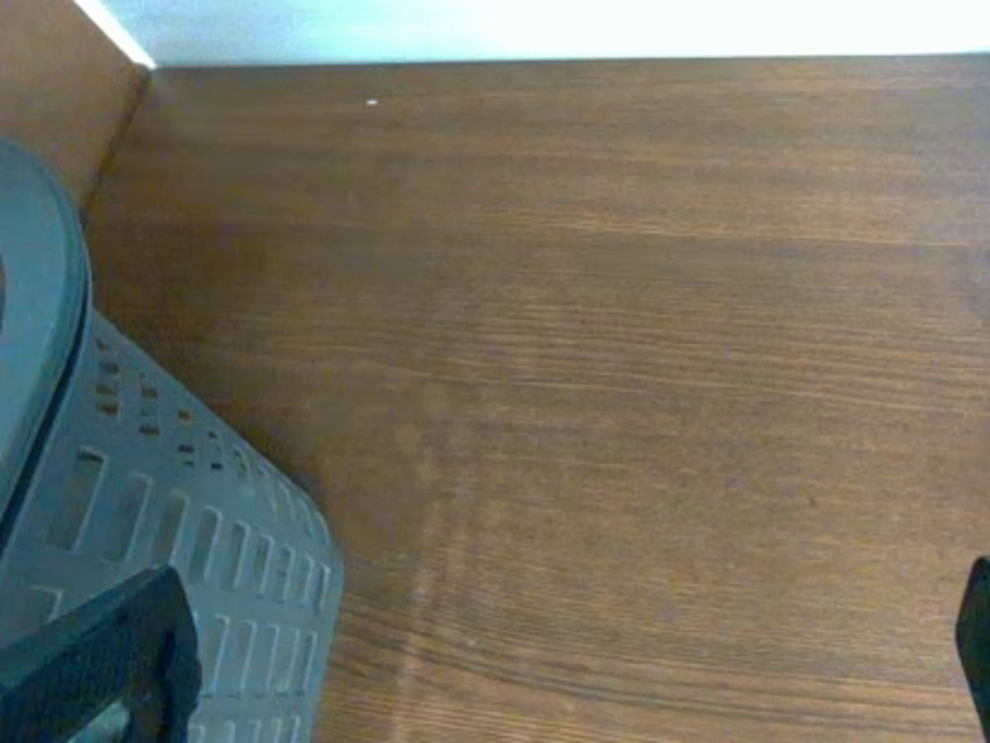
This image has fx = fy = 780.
(1) Which way must you shift to be aligned with the grey perforated basket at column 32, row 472: left or right?
Solution: left
(2) How much does the wrist need to advance for the fingertips to be even with the grey perforated basket? [mm] A rough figure will do. Leave out the unit.
Solution: 71
